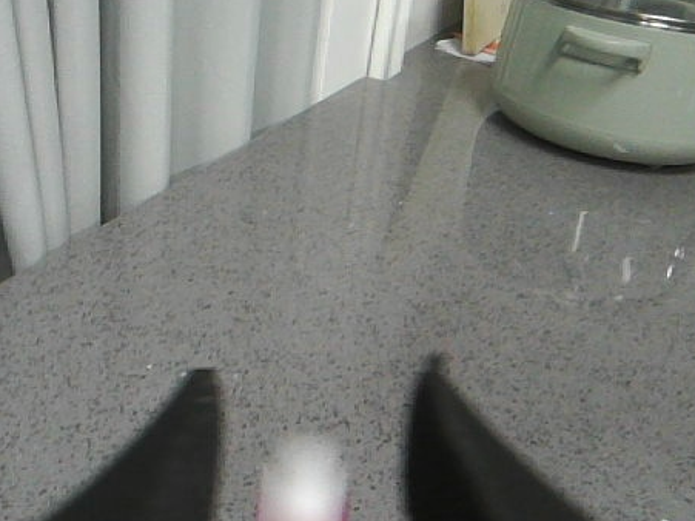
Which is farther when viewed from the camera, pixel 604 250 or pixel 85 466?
pixel 604 250

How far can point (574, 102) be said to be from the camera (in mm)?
662

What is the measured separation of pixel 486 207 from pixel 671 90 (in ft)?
0.64

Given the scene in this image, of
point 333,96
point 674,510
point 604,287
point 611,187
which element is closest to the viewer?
point 674,510

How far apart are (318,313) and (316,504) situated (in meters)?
0.14

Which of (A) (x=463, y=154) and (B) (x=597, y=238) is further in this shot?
(A) (x=463, y=154)

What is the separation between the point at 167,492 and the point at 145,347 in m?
0.33

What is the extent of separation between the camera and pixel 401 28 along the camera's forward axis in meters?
0.82

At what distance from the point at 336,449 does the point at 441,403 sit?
263 mm

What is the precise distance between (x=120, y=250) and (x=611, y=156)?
17.27 inches

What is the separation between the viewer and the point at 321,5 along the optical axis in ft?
2.23

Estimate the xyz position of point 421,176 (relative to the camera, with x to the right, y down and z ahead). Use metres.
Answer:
(0.061, -0.069, 0.622)

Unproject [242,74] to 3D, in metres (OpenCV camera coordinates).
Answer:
(-0.083, -0.147, 0.592)

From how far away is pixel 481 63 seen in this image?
2.973ft

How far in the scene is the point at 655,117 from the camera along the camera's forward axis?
2.124ft

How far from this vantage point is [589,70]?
64.2cm

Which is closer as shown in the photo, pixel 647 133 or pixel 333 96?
pixel 647 133

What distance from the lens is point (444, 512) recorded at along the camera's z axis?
9.9 cm

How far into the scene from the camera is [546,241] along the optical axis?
1.830ft

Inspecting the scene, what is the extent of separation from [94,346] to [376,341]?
6.00 inches

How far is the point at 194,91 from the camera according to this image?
0.57 meters

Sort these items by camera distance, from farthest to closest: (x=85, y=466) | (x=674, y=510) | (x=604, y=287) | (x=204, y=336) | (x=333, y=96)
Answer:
(x=333, y=96) → (x=604, y=287) → (x=204, y=336) → (x=85, y=466) → (x=674, y=510)

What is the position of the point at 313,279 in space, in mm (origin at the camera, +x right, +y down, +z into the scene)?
(-21, 12, 474)
